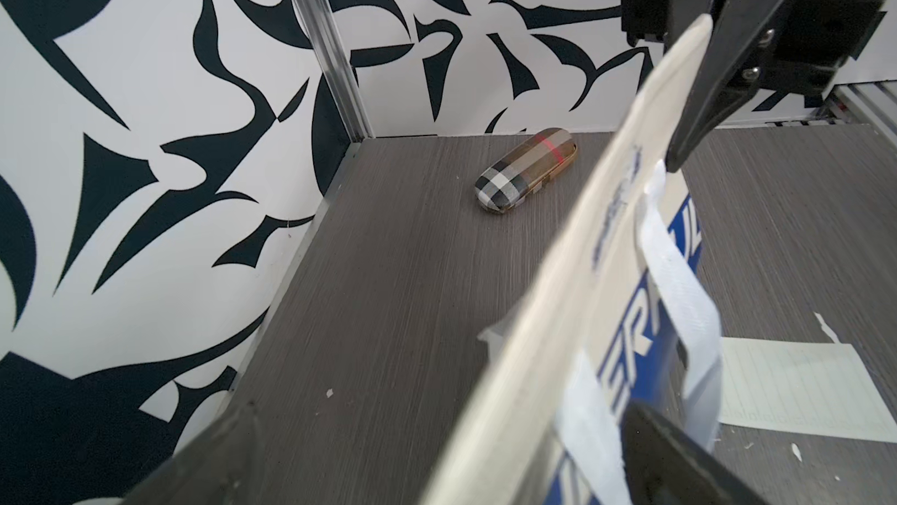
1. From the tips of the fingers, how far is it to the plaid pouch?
~41.4 centimeters
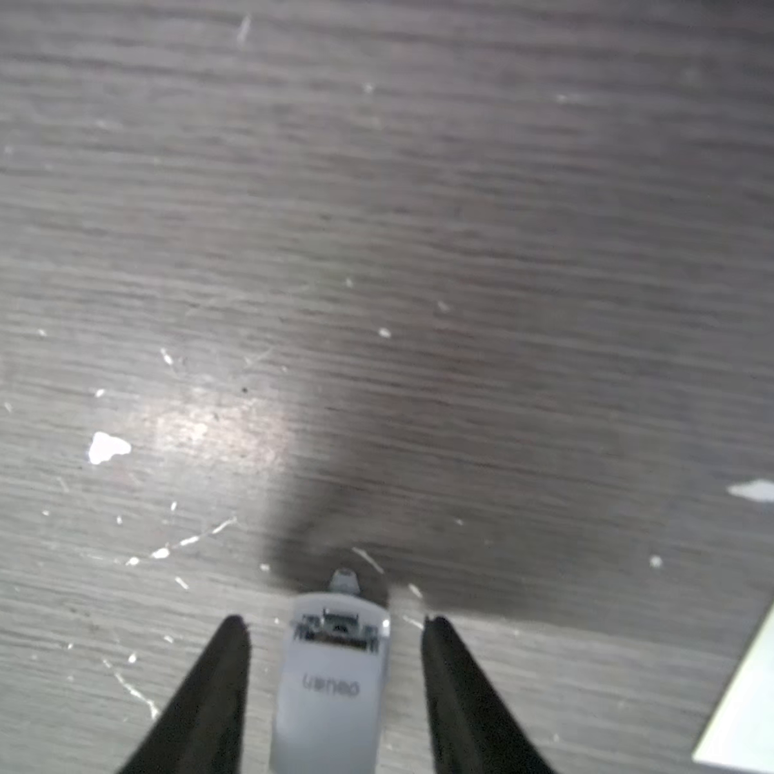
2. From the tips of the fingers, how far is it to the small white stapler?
~1.2 centimeters
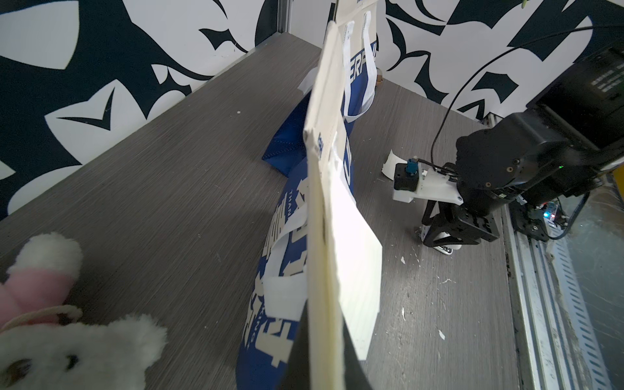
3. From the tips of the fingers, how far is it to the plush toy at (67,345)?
~22.8 centimeters
